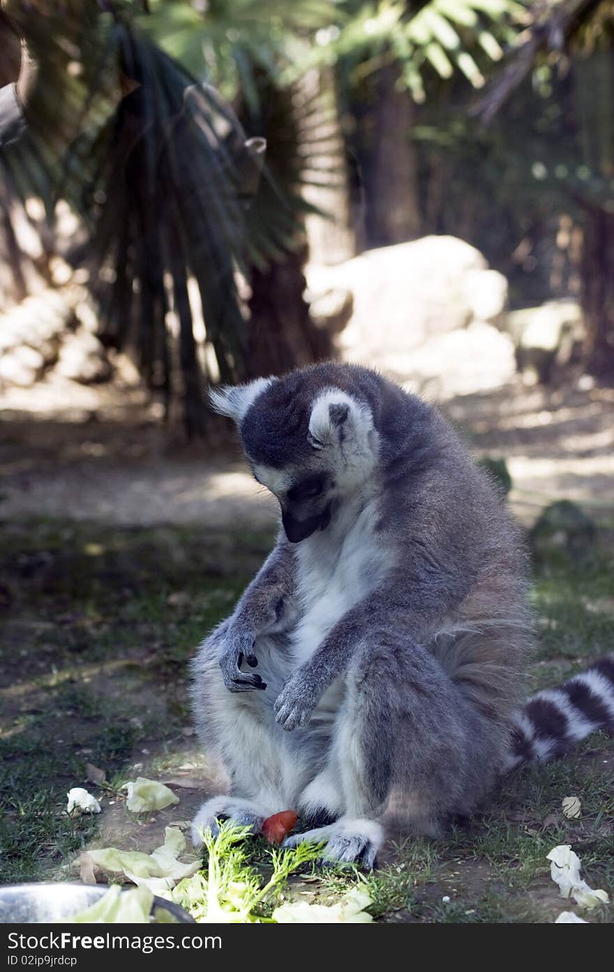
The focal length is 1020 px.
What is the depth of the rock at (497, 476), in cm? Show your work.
Edges: (481, 456), (509, 492)
True size ~ 30.0 cm
Size in the image = sqrt((509 - 481)**2 + (492 - 456)**2) = 46 px
Distance = focal length * true size / size in the image = 1020 * 30.0 / 46 = 665.2 cm
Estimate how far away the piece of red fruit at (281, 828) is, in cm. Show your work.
Edges: (293, 811), (265, 840)
True size ~ 12.4 cm
Size in the image = sqrt((293 - 265)**2 + (840 - 811)**2) = 40 px
Distance = focal length * true size / size in the image = 1020 * 12.4 / 40 = 316.2 cm
